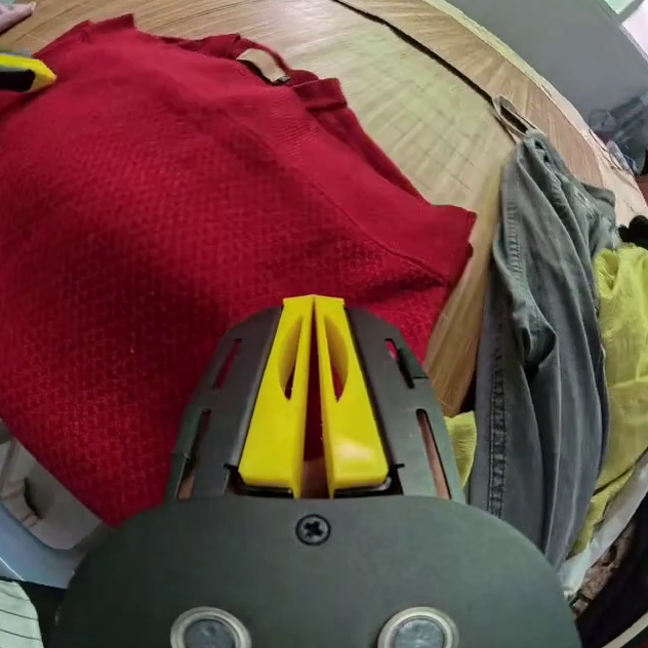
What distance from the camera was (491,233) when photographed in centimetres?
31.1

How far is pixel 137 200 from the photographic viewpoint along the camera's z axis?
0.153m

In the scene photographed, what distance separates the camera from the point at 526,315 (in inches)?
8.09

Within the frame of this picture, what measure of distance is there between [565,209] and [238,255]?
1.140ft

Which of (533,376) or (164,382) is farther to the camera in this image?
(533,376)

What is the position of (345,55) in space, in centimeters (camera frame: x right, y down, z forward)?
(3.4, -41.2, 32.2)

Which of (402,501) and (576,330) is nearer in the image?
(402,501)

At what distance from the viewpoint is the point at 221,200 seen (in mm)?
174

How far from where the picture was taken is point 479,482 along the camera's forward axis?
7.78 inches

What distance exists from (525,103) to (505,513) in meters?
0.909

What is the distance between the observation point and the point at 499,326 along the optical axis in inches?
9.57

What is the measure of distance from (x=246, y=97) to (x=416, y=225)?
0.192m

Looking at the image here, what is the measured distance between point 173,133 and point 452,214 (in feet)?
0.810

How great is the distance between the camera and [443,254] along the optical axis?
219 millimetres

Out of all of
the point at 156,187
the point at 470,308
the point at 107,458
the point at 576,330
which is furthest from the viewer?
the point at 470,308

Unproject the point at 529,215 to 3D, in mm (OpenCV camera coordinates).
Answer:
(242, -124, 269)

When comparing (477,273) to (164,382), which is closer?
(164,382)

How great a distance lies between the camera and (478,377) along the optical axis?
0.792ft

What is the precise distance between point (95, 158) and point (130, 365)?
15.5 cm

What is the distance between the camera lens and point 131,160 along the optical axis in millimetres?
157

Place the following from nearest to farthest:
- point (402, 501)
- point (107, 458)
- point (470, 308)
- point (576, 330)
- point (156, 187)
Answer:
point (402, 501) < point (107, 458) < point (156, 187) < point (576, 330) < point (470, 308)

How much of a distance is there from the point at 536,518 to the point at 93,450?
32.6cm

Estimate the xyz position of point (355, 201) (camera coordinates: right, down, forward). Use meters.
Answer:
(0.026, -0.100, 0.221)
